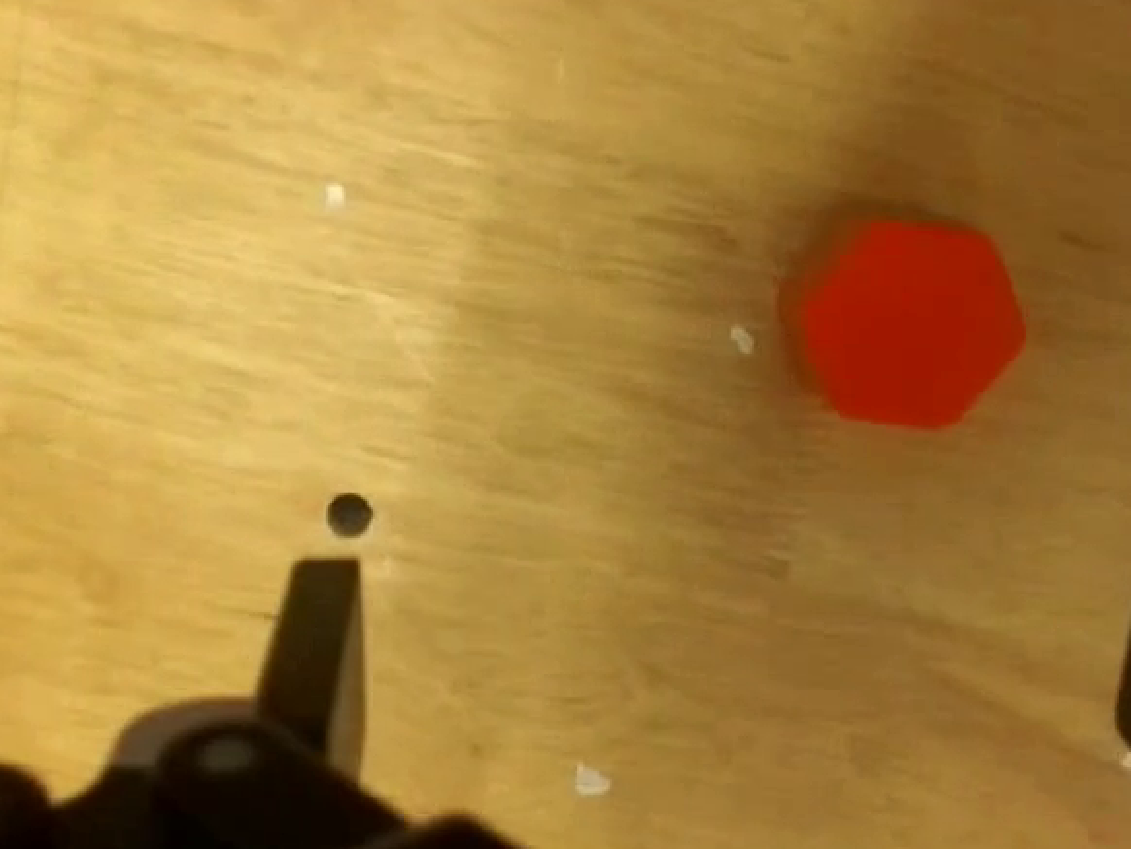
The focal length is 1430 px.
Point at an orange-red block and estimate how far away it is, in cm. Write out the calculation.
Position in the image: (898, 305)
Opposite edges: (824, 399), (988, 241)
Size in the image = √((988 - 824)² + (399 - 241)²) = 228 px
Real size ≈ 3.8 cm
Distance from the camera = focal length · real size / size in the image = 1430 · 3.8 / 228 = 23.8 cm
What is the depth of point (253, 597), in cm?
29.8
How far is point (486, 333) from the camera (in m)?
0.282
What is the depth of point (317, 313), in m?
0.283
